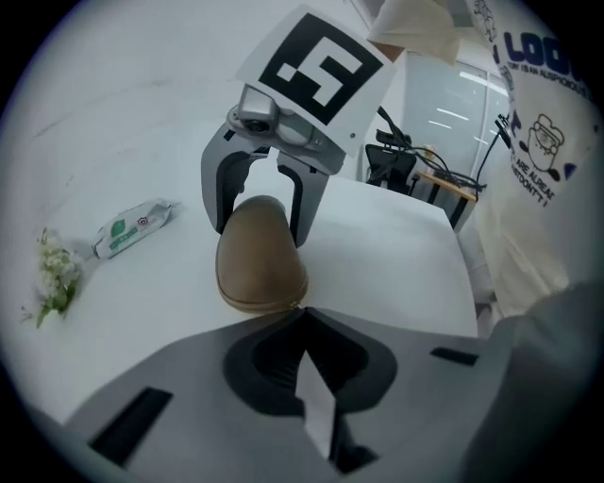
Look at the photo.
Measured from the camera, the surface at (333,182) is 425 mm away.
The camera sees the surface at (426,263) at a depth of 162 mm.
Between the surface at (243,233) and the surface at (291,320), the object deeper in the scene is the surface at (243,233).
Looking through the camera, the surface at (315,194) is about 121 mm away.
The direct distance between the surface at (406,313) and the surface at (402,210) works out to 262 mm.
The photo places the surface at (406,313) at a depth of 112 mm.
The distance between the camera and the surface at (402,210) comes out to 287 mm.
